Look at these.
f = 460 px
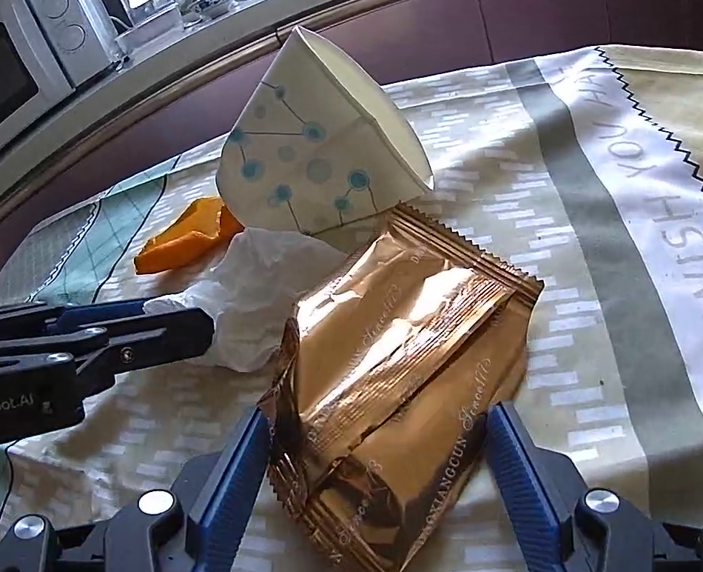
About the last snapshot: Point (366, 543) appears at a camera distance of 102 millimetres.
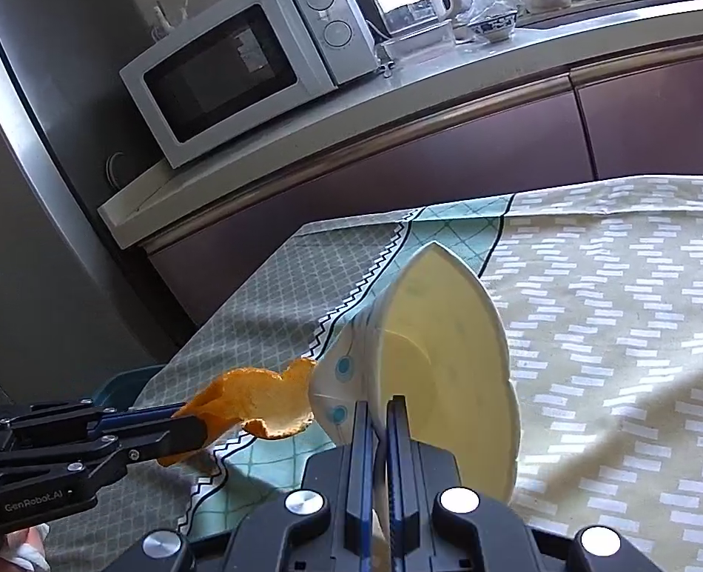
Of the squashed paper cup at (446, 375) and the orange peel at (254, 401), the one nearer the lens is the squashed paper cup.
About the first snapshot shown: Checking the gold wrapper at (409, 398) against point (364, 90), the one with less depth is the gold wrapper at (409, 398).
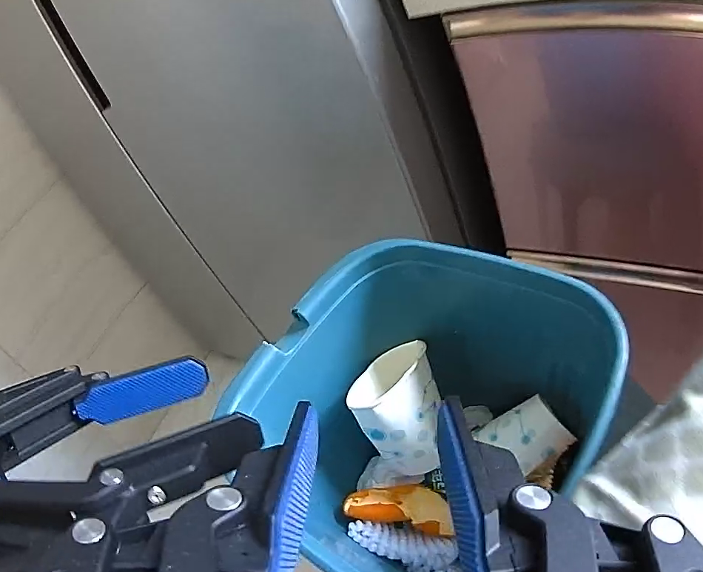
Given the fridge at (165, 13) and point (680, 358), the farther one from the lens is point (680, 358).
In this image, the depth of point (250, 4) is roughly 375 millimetres.
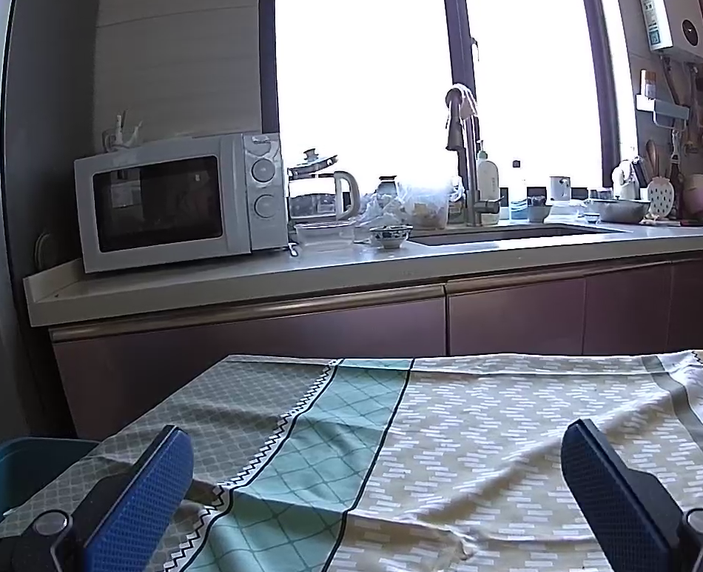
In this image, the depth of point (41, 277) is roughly 686 millimetres.
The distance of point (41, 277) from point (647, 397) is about 918 millimetres.
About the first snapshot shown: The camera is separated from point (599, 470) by 100 millimetres.
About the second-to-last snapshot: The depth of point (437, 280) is 291 millimetres.
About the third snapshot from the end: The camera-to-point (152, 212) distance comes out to 680 millimetres.
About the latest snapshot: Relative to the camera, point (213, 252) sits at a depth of 895 millimetres.
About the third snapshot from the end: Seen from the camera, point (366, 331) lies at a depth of 127 millimetres.
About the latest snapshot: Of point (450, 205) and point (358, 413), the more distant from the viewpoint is point (450, 205).
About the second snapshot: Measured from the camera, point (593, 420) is 170 millimetres away.
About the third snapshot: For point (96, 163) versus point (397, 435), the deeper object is point (96, 163).
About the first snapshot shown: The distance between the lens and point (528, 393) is 129 millimetres.
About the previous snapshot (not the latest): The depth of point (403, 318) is 325 millimetres.
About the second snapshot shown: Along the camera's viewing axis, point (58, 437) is 200 millimetres out.
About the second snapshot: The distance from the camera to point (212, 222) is 685 millimetres.
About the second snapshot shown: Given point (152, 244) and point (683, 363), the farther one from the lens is point (152, 244).
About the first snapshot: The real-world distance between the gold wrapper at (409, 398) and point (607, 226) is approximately 115 millimetres.
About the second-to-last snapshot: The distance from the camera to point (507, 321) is 273 millimetres.
